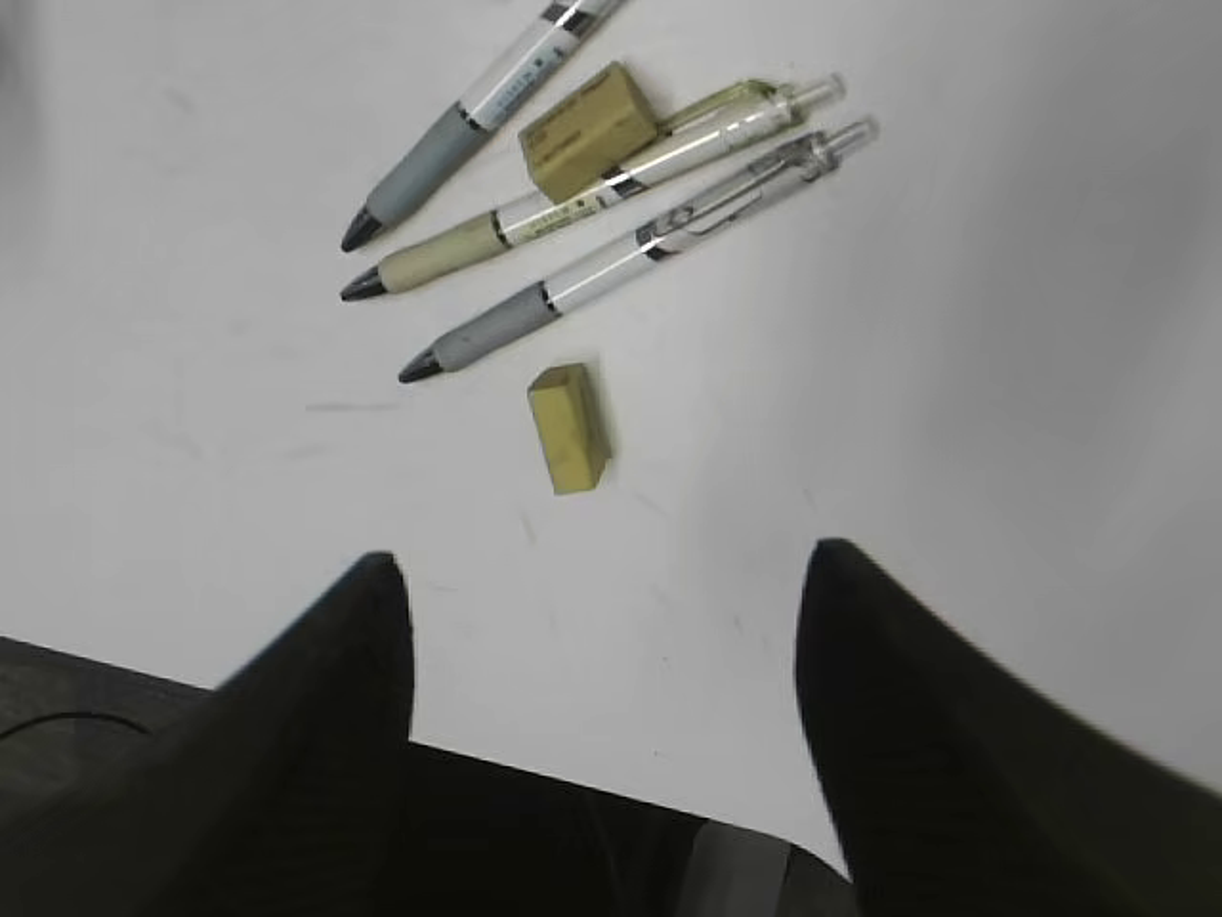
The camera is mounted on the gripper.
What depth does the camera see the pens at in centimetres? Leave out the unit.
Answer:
25.9
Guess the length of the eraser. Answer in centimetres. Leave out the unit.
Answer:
3.6
